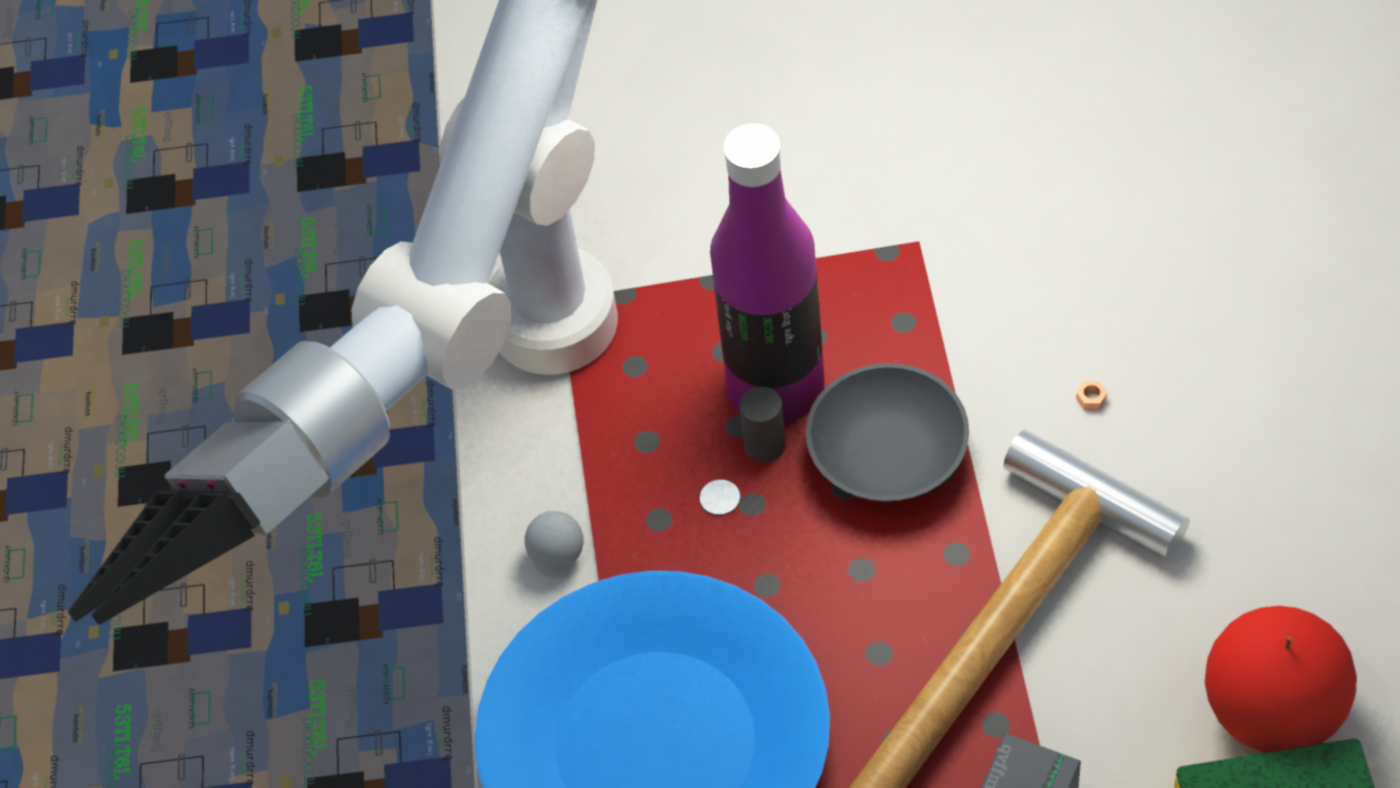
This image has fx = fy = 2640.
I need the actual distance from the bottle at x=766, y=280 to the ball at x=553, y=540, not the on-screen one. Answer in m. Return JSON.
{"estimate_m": 0.20}
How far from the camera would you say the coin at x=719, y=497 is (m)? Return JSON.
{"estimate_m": 1.57}
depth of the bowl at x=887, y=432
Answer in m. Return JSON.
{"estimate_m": 1.58}
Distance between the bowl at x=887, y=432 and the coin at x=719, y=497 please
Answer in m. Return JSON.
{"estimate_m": 0.11}
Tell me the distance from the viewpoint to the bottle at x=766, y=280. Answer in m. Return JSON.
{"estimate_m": 1.48}
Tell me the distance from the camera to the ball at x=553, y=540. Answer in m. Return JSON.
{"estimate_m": 1.53}
